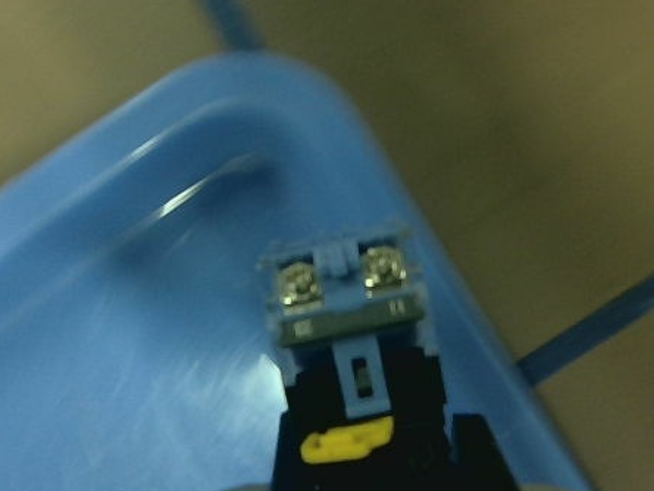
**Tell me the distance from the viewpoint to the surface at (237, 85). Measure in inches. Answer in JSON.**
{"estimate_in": 7}

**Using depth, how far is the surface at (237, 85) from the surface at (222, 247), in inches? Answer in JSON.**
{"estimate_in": 2}

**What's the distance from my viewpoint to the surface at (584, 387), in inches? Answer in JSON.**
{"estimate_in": 9}

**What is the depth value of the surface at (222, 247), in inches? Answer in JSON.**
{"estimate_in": 8}

